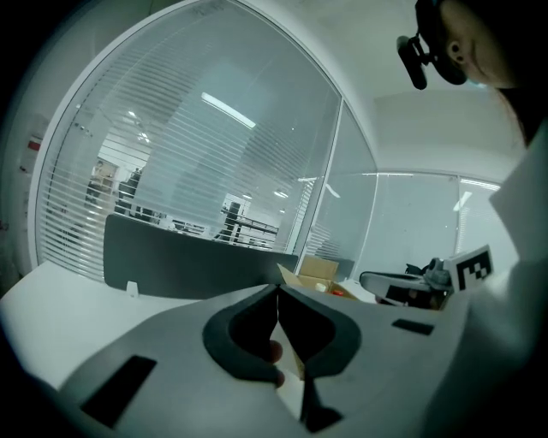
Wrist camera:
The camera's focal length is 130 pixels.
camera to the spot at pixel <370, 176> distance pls Looks like 138.6 centimetres.
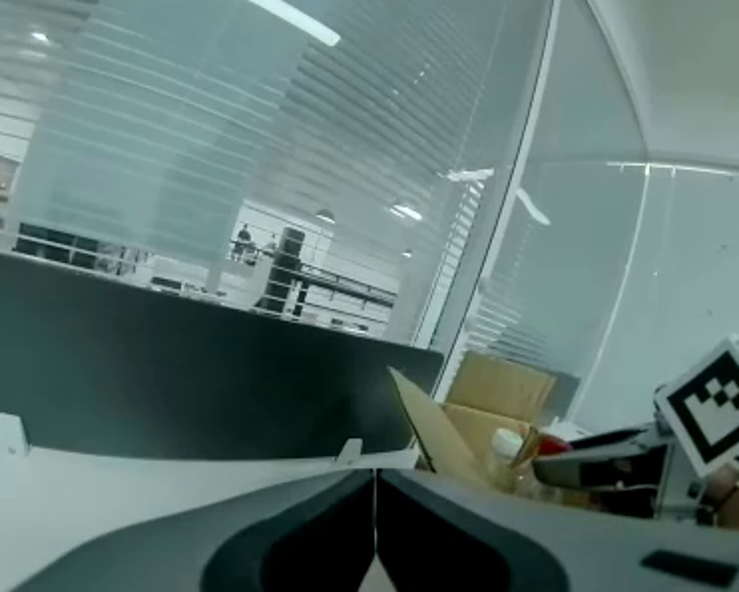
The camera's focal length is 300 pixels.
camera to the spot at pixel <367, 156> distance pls Looks like 49.6 centimetres.
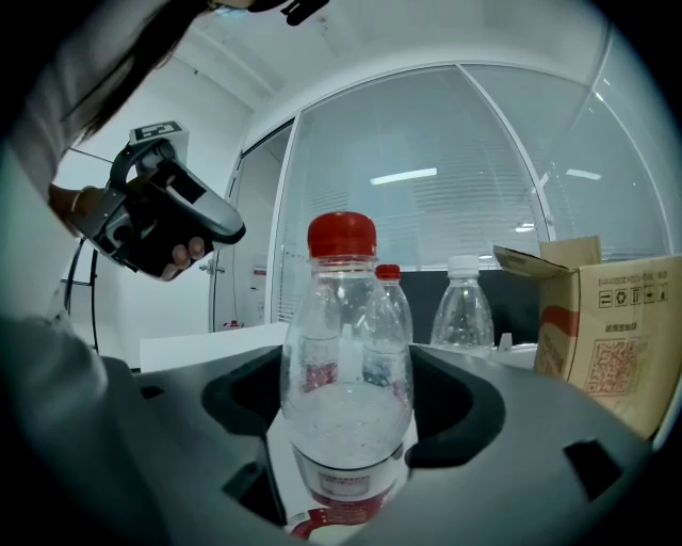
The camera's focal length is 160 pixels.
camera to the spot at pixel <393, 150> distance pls Looks like 65.2 centimetres.
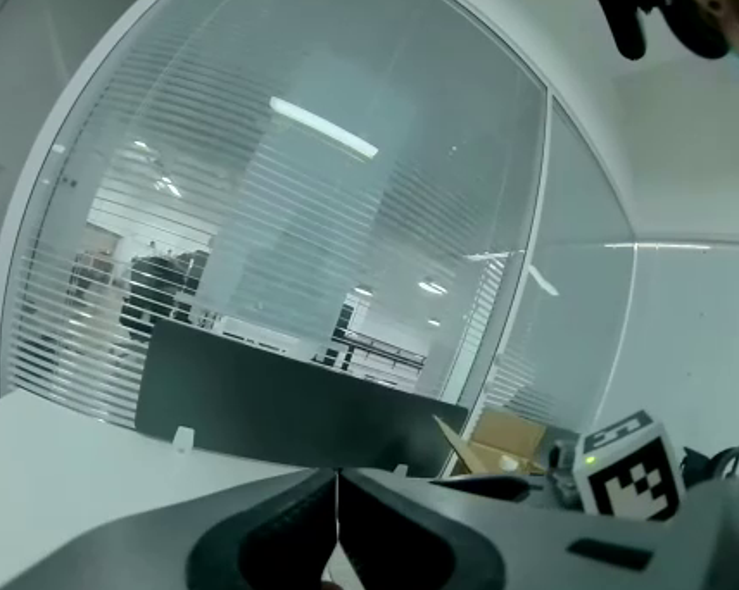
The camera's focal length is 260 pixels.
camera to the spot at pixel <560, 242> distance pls Looks like 95.4 centimetres.
